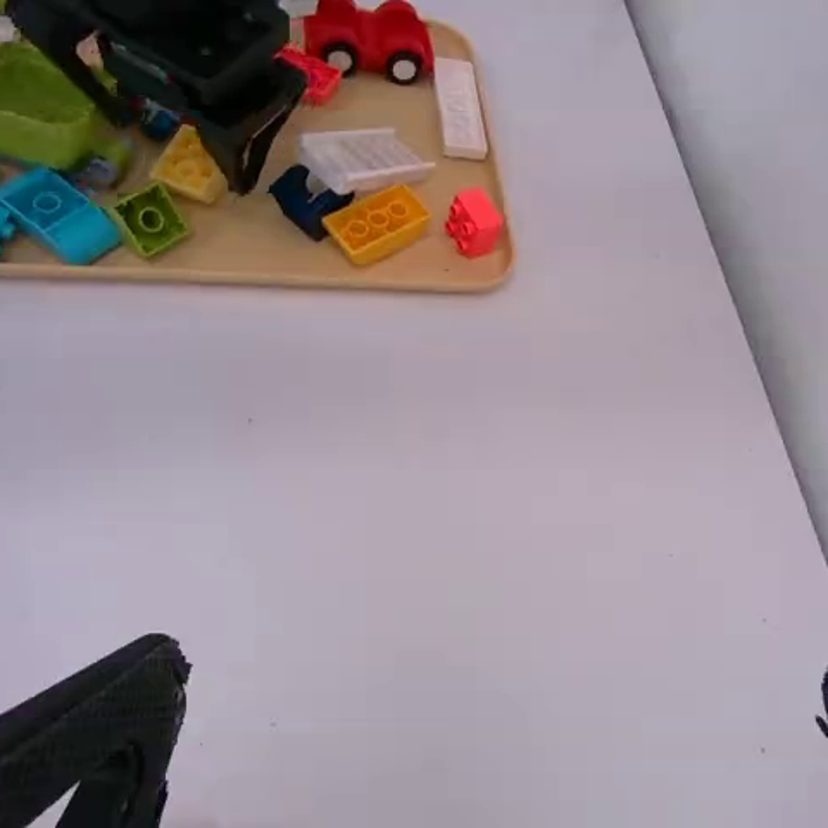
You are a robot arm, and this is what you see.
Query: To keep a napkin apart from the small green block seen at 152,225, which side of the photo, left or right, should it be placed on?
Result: right
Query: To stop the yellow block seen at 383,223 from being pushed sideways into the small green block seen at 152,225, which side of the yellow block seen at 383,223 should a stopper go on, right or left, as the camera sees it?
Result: left
